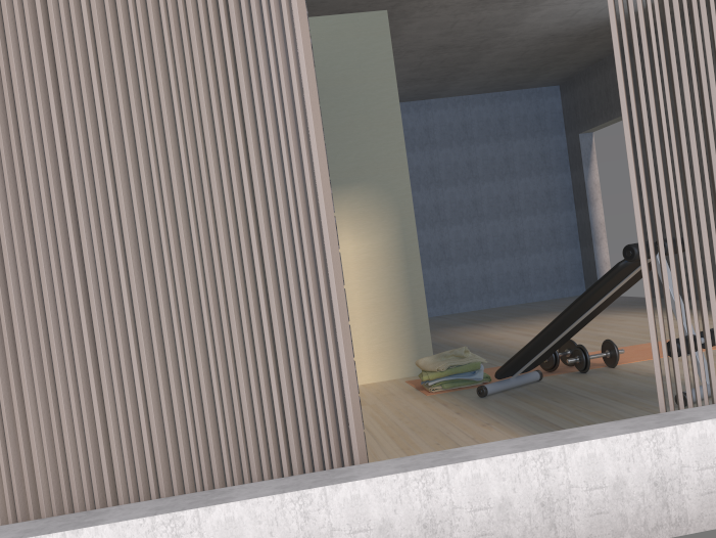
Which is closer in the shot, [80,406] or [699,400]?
[80,406]

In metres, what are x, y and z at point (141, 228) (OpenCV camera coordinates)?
(-0.60, -0.11, 2.55)

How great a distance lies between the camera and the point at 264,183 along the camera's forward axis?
2.62 meters

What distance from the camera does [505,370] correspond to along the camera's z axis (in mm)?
4912

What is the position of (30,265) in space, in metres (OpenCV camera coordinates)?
(-0.90, -0.01, 2.51)

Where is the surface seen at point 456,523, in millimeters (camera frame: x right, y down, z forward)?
(266, 688, 2438)

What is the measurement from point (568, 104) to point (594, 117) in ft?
2.78

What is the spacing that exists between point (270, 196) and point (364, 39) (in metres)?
3.87

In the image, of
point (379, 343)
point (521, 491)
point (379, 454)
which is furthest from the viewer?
point (379, 343)

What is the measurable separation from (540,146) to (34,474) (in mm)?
10085

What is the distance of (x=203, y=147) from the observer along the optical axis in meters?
2.58

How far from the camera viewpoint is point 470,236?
1168cm

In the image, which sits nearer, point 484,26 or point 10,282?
point 10,282

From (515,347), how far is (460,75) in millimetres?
4218

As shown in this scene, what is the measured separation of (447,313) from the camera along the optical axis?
11.6 m

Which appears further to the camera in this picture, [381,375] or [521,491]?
[381,375]

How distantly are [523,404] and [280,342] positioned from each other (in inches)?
91.8

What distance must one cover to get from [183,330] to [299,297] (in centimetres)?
34

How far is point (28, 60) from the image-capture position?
2.52 m

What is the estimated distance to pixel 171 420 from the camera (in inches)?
101

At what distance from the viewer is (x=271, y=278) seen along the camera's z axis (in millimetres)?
2586

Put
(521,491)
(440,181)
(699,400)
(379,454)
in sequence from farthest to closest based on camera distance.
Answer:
(440,181)
(379,454)
(699,400)
(521,491)

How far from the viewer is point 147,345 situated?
2555 mm
